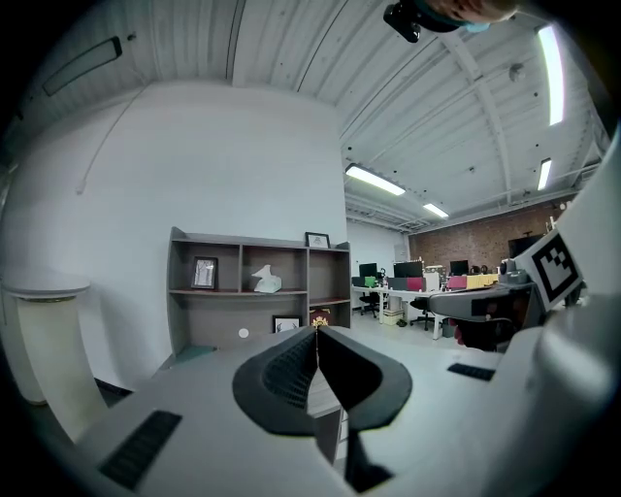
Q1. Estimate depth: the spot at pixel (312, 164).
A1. 95.9 centimeters

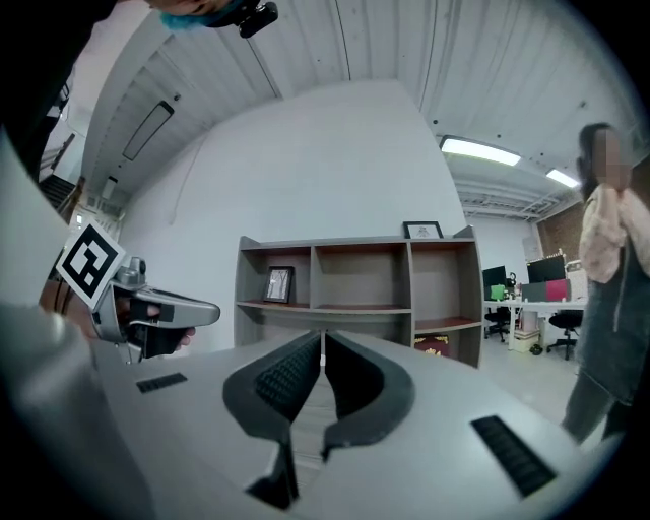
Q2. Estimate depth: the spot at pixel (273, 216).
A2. 72.2 centimeters

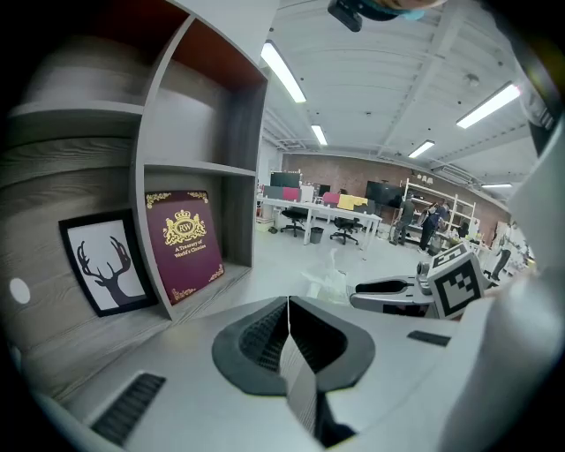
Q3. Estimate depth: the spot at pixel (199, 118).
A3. 24.5 centimeters

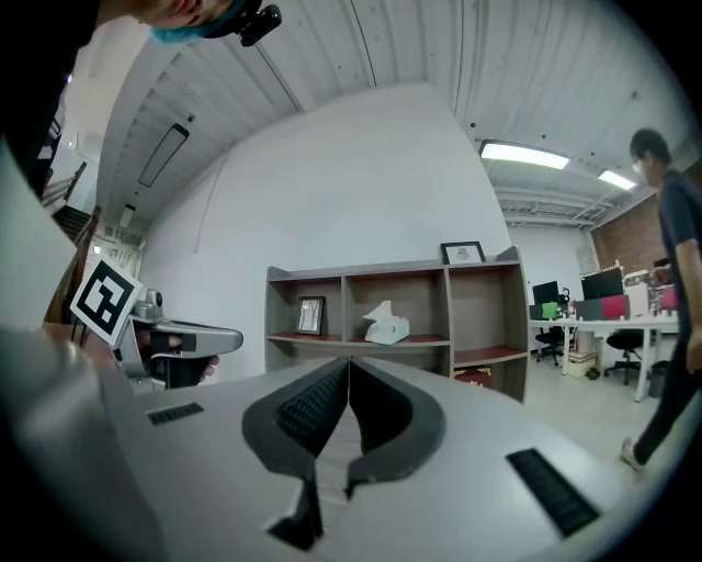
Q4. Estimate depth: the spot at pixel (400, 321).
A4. 48.2 centimeters

